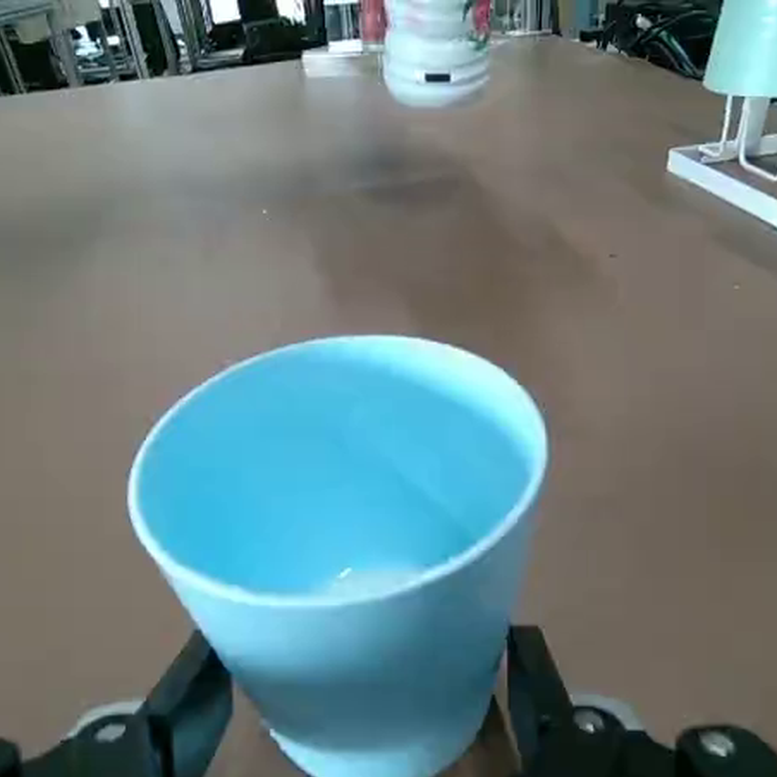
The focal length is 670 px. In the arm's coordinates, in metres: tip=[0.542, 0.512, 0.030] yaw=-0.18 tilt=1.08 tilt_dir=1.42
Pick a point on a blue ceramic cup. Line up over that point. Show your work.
Blue ceramic cup: at (332, 499)
Spot straight below the gripper: (383, 709)
Error right in the image ~ -0.009 m
Error up in the image ~ 0.025 m
Image right, in the arm's axes = (cos(yaw), sin(yaw)) = (cos(-0.18), sin(-0.18)) = (0.984, -0.179)
Image up, in the arm's axes = (-sin(yaw), cos(yaw)) = (0.179, 0.984)
Move = error right * image right + error up * image up = -0.009 * (0.984, -0.179) + 0.025 * (0.179, 0.984) = (-0.004, 0.026) m
Goal = tip + move = (0.542, 0.512) + (-0.004, 0.026) = (0.538, 0.538) m
Length of the move = sqrt((-0.004)**2 + 0.026**2) = 0.026 m
Lined up before the move (within 0.02 m)? 0.026 >= 0.02, so no
